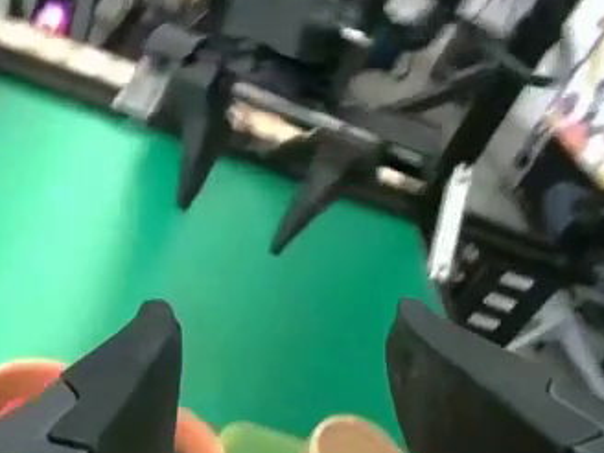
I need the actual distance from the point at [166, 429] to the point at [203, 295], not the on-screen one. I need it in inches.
18.9 in.

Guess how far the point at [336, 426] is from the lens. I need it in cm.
33.6 cm.

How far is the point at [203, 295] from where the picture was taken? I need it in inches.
22.0 in.

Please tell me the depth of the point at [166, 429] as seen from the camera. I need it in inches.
3.4 in.

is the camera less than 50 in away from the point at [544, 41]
Yes.

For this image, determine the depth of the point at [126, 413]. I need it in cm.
6.5 cm.

